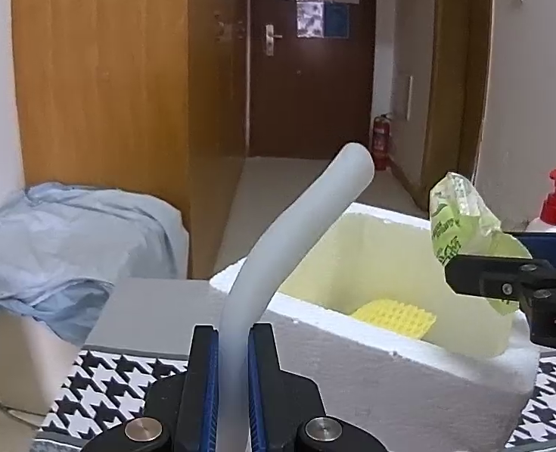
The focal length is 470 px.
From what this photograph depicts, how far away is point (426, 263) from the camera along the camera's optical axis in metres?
0.35

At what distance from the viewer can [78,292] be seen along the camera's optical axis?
1.01m

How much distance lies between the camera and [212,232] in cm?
207.2

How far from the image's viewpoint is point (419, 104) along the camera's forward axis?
299.3 centimetres

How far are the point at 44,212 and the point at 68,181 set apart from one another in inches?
6.56

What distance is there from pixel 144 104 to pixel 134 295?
95.0cm

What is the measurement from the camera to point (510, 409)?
0.586ft

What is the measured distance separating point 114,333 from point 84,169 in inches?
43.40

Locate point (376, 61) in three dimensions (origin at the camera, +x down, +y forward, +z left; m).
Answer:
(-1.360, 3.673, -0.843)

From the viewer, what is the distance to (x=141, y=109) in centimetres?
134.2

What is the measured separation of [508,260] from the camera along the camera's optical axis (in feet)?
0.61

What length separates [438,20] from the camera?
2513 mm

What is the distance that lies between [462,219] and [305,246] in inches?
5.09

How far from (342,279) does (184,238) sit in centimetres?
109.6

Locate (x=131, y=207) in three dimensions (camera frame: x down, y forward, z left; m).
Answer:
(-0.056, 1.347, 0.438)

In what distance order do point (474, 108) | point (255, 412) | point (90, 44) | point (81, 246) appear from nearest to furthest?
point (255, 412) → point (81, 246) → point (90, 44) → point (474, 108)

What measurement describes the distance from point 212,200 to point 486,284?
6.149ft

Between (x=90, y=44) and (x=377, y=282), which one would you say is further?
(x=90, y=44)

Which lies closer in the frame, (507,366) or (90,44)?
(507,366)

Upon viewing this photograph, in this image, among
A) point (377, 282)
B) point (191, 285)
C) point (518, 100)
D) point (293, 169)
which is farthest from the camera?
point (293, 169)

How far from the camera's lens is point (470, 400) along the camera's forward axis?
187mm

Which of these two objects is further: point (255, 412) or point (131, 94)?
point (131, 94)

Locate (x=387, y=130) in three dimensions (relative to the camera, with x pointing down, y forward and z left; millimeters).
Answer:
(-778, 3723, -914)
